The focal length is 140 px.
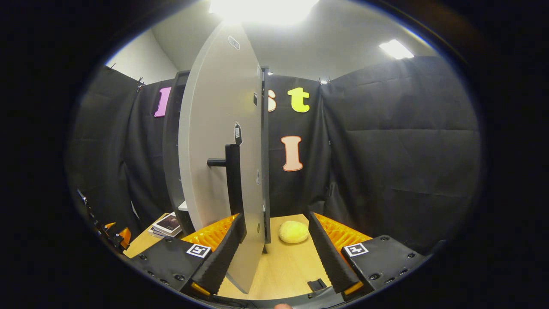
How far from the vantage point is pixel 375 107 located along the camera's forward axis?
62.0 cm

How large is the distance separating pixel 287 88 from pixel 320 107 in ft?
1.092

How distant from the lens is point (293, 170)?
3.323 ft

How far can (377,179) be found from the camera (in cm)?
63.0

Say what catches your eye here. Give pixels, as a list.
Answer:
- cabinet door (223, 141)

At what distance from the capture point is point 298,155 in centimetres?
102.0

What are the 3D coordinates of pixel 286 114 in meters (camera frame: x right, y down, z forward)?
(0.082, -0.373, 0.993)

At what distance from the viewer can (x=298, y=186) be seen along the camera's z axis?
40.30 inches

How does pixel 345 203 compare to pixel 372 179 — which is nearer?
pixel 372 179

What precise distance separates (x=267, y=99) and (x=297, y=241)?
725 millimetres

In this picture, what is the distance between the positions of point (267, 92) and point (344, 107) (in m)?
0.691

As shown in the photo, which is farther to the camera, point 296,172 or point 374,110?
point 296,172

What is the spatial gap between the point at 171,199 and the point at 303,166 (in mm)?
902

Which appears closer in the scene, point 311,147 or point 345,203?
point 345,203

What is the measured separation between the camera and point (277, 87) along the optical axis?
0.980 m

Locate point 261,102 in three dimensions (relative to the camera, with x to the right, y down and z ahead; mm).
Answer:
(-46, -207, 417)

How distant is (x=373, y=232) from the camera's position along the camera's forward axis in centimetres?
57.5

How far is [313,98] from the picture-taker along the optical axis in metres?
1.044
